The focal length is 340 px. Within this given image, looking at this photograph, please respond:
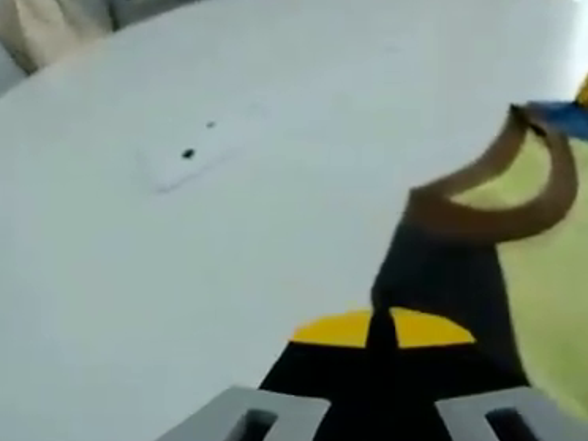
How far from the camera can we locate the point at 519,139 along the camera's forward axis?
178 millimetres

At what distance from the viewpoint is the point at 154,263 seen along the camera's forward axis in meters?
0.162

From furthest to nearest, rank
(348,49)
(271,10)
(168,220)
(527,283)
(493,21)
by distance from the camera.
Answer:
(271,10) > (493,21) > (348,49) > (168,220) > (527,283)

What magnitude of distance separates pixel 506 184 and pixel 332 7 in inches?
17.82

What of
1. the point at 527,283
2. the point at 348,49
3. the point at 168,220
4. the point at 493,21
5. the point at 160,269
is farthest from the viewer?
the point at 493,21

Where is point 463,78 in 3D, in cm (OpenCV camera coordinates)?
(14.9, -12.6, 25.3)

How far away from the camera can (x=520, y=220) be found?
0.456ft

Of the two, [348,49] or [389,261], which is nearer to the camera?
[389,261]

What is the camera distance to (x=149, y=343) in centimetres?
13.3

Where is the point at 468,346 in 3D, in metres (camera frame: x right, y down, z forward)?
(0.045, 0.037, 0.079)

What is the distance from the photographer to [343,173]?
0.188 m

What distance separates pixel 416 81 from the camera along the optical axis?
0.254m

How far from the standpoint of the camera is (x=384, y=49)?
1.019ft

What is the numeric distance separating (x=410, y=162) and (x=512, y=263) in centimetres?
8.7

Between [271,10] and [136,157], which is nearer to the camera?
[136,157]

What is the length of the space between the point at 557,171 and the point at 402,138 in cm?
10.3

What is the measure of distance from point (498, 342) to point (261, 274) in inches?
4.04

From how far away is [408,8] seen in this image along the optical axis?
1.426 ft

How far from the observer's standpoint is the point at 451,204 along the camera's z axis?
15.5 centimetres

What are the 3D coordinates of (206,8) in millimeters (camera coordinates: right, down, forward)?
(-205, -412, 575)

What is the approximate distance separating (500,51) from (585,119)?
167 mm

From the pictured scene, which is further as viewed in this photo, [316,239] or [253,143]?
[253,143]

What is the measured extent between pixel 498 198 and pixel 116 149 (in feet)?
0.886
